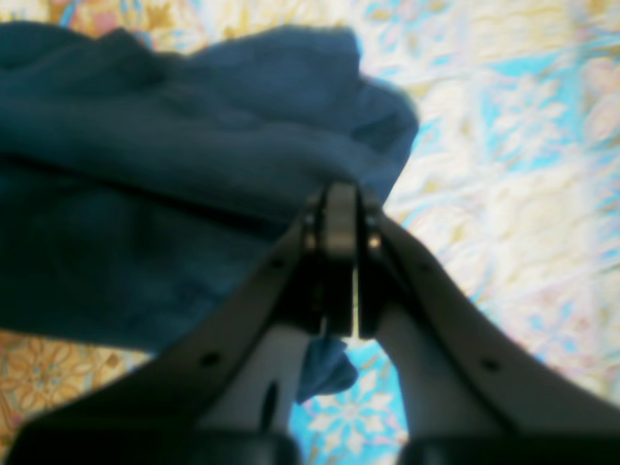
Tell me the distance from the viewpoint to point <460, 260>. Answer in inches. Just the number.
10.3
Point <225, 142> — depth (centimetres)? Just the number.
19.8
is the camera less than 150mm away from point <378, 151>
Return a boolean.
False
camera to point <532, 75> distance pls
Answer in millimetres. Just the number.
259
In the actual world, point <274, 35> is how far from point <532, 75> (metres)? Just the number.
0.200
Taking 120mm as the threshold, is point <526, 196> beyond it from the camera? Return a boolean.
True
